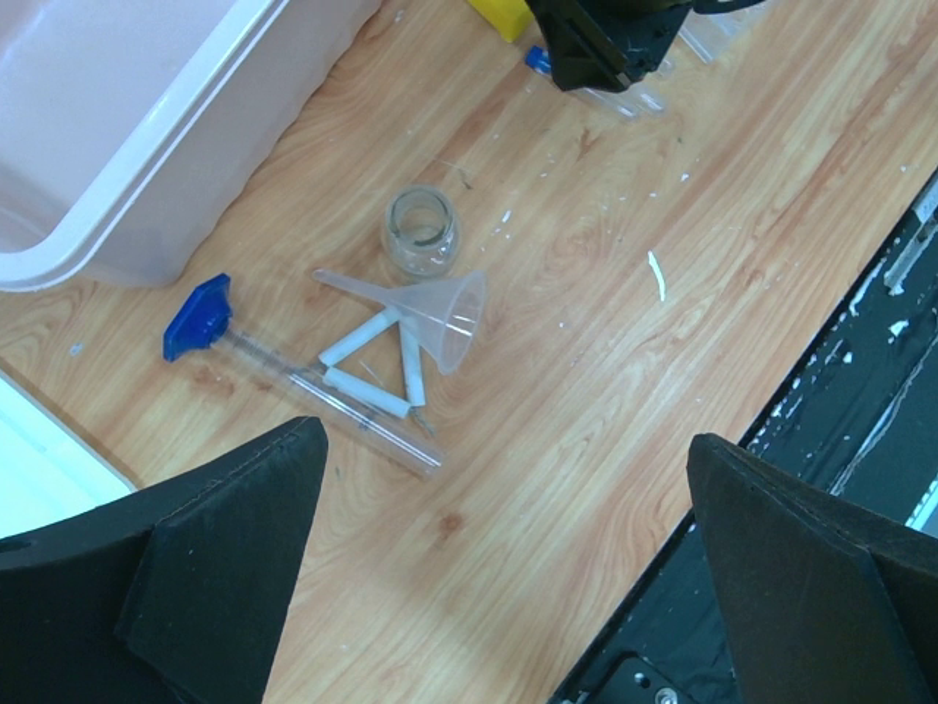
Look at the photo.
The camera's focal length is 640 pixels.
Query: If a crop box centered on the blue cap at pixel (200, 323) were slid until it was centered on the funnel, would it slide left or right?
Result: Right.
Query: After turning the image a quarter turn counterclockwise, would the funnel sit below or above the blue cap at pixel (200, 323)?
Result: Above.
